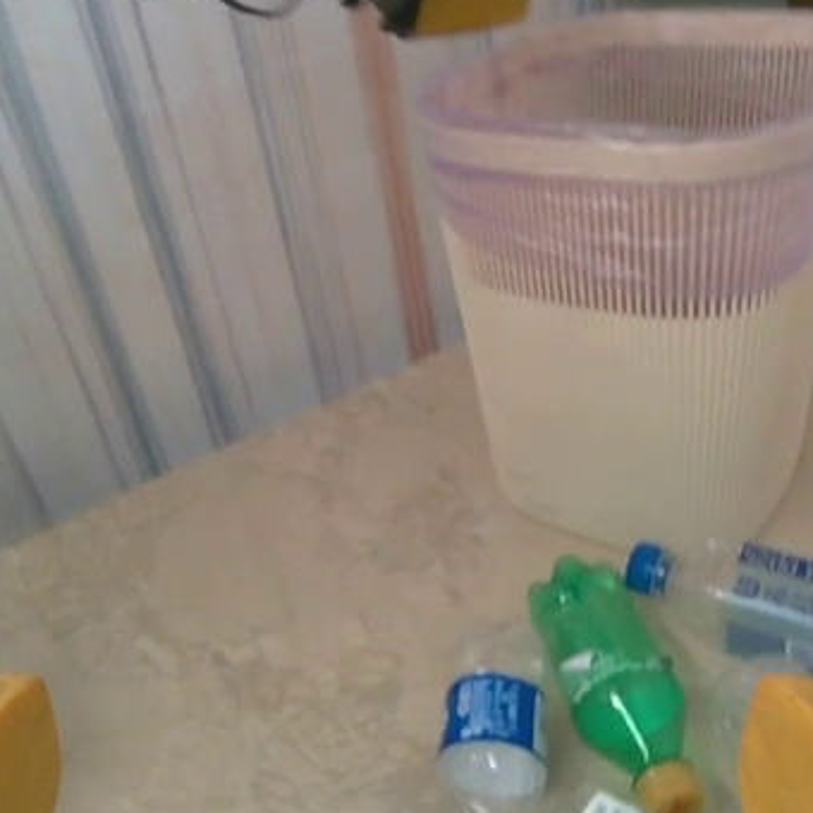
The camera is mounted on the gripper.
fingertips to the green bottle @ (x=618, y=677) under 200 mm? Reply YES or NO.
NO.
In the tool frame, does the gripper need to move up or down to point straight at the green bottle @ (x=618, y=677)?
Down.
